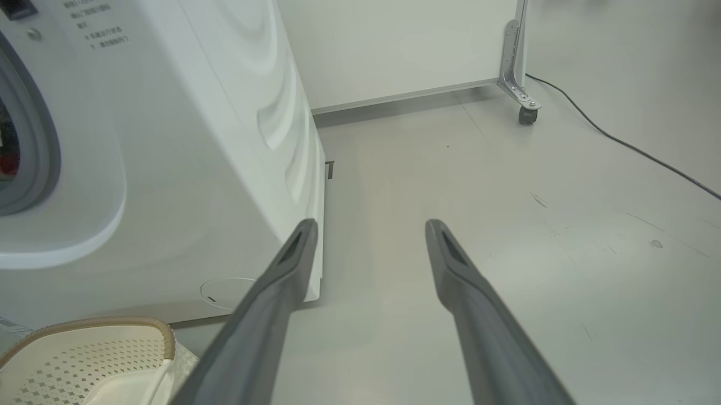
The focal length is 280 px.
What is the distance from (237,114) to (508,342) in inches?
11.75

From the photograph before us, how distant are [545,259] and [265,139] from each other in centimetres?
46.4

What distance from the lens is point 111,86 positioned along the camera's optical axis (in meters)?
0.196

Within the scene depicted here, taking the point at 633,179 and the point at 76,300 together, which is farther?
the point at 633,179

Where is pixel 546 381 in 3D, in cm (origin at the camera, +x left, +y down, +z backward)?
(-3.9, 3.2, -5.5)

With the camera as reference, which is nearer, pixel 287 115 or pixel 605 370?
pixel 605 370

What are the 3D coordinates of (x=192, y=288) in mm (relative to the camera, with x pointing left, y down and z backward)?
(230, 88, -381)

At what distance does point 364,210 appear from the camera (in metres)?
0.606

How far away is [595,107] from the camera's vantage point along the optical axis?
2.350ft

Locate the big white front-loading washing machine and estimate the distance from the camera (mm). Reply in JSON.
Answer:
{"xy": [197, 140], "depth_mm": 233}

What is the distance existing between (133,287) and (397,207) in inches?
18.32

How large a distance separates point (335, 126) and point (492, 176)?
1.730 feet

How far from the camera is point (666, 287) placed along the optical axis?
1.227 feet

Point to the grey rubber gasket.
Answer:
(39, 140)

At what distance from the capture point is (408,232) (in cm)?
53.9

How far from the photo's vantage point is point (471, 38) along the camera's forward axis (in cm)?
73.1

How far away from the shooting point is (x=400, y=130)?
0.813 m

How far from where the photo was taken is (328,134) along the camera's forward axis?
877 mm

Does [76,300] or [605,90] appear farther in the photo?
[605,90]
